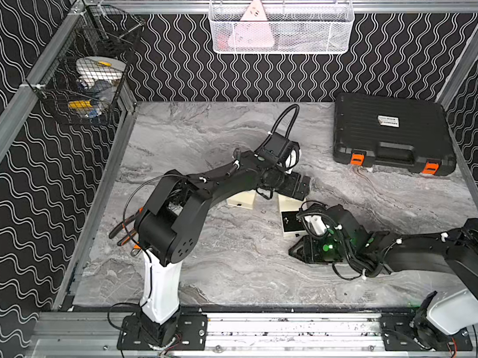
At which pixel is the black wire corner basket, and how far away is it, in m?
(81, 79), 0.845 m
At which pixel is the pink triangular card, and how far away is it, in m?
(255, 31), 0.878 m
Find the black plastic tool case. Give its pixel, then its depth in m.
(369, 131), 1.065 m
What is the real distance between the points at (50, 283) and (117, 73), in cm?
56.0
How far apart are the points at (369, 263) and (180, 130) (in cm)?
76.5
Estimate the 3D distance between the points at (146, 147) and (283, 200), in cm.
50.6
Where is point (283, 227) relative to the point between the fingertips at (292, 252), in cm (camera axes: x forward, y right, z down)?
2.9, -2.3, -5.7
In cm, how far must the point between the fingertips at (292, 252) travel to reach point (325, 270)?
9.6
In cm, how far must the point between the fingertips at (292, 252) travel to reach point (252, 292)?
14.3
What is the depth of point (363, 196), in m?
0.992
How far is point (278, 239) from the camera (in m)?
0.903
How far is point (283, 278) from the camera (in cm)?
84.2
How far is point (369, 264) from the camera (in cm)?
66.3
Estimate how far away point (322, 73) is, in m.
1.172
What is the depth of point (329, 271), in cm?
85.2
